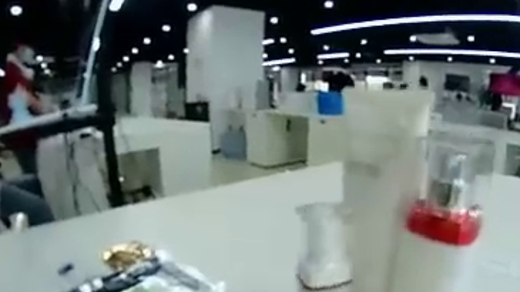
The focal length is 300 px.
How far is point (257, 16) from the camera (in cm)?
417.4
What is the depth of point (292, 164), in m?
3.802
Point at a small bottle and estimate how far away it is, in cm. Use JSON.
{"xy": [325, 268], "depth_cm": 15.3}
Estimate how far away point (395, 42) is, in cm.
496.0
